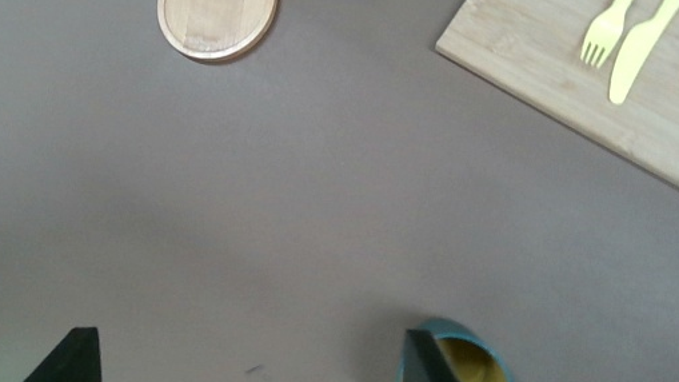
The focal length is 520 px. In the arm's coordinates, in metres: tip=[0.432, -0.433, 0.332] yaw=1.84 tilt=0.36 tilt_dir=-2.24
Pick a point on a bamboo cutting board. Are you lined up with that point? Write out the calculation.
Bamboo cutting board: pixel (518, 30)
Spot straight below the gripper: (354, 298)
Error right in the picture ≈ 0.166 m
Error up in the picture ≈ 0.243 m
Picture right, in the arm's axes = (cos(yaw), sin(yaw)) = (cos(1.84), sin(1.84)) = (-0.266, 0.964)
Picture up, in the arm's axes = (-sin(yaw), cos(yaw)) = (-0.964, -0.266)
Move = error right × picture right + error up × picture up = 0.166 × (-0.266, 0.964) + 0.243 × (-0.964, -0.266) = (-0.278, 0.095) m
New position = tip + move = (0.432, -0.433) + (-0.278, 0.095) = (0.154, -0.338) m
Distance to move = √((-0.278)² + 0.095²) = 0.294 m
Lined up (within 0.02 m)? 0.294 ≥ 0.02, so no
